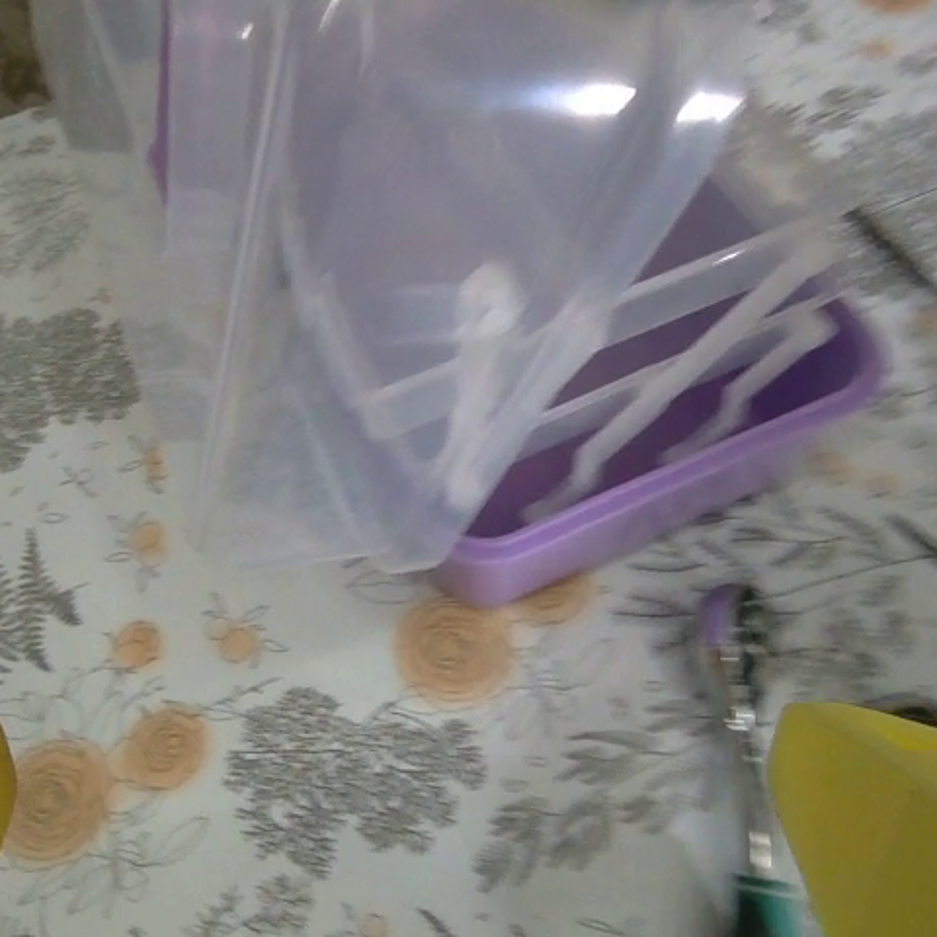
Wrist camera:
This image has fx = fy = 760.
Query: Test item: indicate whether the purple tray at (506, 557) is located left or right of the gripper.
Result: right
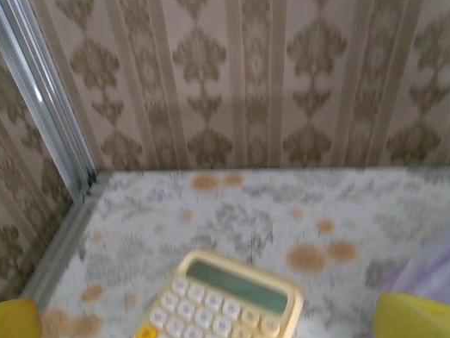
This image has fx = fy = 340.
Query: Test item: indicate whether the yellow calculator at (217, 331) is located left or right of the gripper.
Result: right
